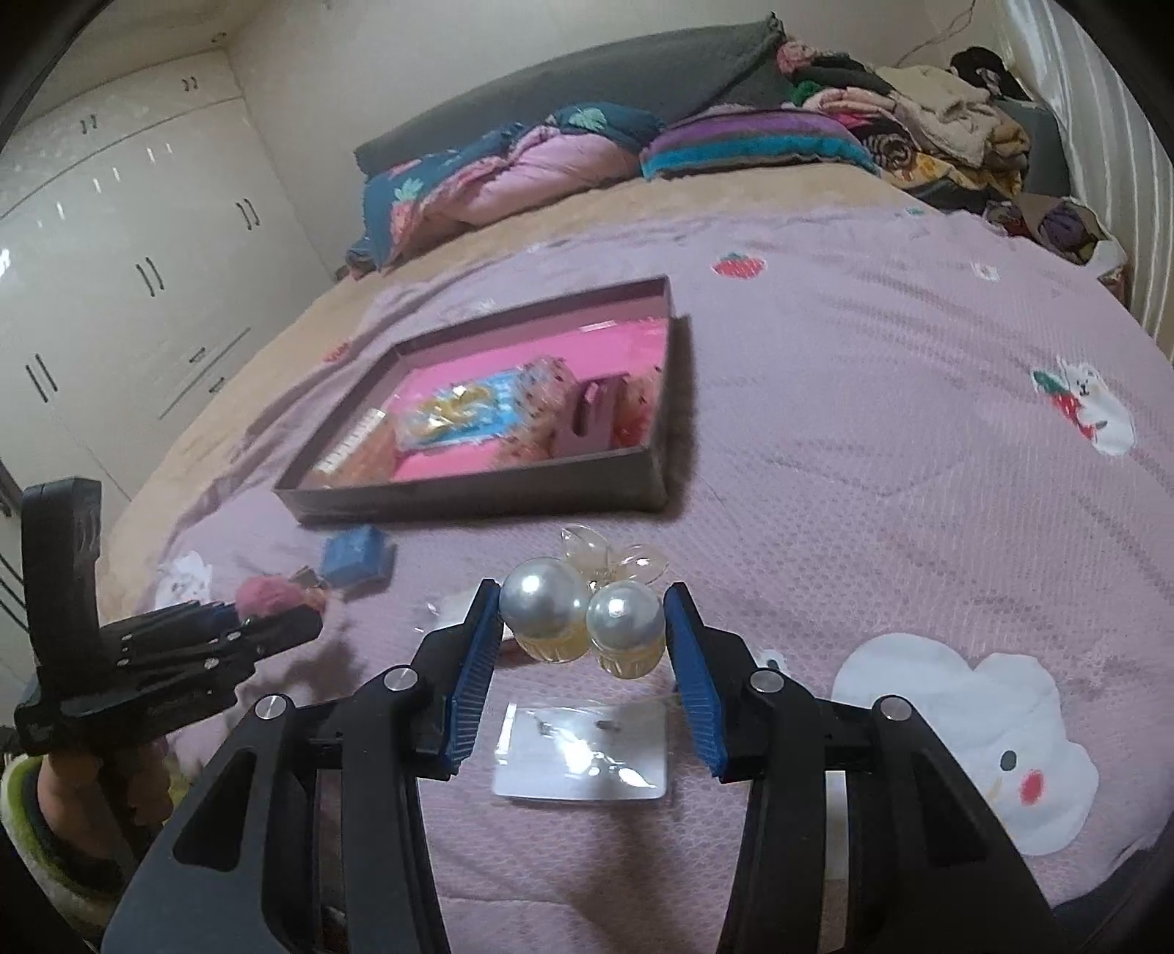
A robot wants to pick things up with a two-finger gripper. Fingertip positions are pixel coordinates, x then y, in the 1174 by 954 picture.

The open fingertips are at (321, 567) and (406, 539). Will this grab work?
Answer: Yes

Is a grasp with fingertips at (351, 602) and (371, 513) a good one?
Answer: No

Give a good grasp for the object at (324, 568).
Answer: [[312, 595], [411, 547]]

